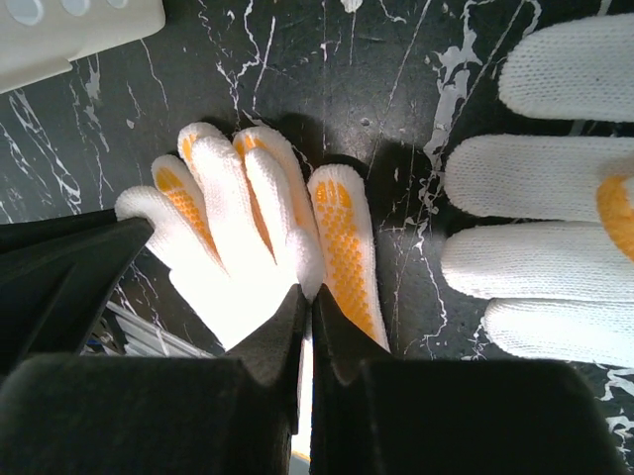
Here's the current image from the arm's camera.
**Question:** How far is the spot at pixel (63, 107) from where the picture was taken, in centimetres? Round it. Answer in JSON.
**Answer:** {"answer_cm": 22}

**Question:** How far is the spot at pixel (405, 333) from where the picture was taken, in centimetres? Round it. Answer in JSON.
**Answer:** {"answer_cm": 19}

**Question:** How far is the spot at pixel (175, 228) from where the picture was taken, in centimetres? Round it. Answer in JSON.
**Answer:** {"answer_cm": 18}

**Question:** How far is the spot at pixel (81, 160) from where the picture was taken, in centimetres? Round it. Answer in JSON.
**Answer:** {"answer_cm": 24}

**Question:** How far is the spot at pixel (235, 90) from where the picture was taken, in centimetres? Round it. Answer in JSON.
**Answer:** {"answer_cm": 15}

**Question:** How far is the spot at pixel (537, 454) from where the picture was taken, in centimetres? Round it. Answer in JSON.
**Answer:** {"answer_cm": 3}

